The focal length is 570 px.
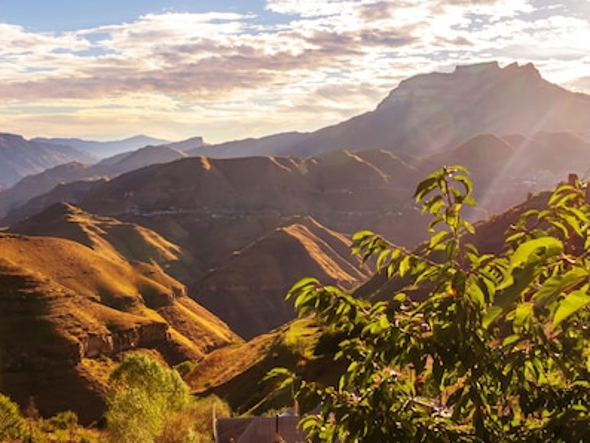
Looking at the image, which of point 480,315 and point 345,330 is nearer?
point 480,315

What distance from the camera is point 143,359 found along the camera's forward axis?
63.4 metres

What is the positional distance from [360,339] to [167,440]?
116 ft

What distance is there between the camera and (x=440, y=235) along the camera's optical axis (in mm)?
4512

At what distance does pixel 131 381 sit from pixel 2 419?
13.5 meters

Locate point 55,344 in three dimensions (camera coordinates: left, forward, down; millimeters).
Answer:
(32023, 75557, 16354)

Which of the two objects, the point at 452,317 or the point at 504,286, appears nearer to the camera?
the point at 504,286

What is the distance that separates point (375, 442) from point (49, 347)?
7934 centimetres

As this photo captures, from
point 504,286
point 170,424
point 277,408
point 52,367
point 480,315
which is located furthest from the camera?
point 52,367

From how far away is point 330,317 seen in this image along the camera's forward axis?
4.70m

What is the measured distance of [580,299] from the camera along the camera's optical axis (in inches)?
79.6

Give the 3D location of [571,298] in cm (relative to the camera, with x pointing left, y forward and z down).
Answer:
(-94, 206, 26)

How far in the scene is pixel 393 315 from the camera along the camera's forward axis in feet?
15.2

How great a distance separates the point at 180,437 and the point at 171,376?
83.8ft

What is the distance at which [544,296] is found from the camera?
6.99ft

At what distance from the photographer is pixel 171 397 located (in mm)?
56538

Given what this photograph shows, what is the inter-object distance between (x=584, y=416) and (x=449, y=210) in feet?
5.54

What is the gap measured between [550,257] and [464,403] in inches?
85.2

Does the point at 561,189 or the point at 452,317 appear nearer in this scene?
the point at 452,317

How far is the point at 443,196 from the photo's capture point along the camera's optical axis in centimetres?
482

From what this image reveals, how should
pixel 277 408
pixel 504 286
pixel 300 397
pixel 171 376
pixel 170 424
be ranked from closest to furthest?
pixel 504 286
pixel 300 397
pixel 170 424
pixel 277 408
pixel 171 376

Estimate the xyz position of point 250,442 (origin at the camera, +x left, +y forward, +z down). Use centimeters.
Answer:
(249, 3187, 1199)

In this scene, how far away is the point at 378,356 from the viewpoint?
16.0 feet
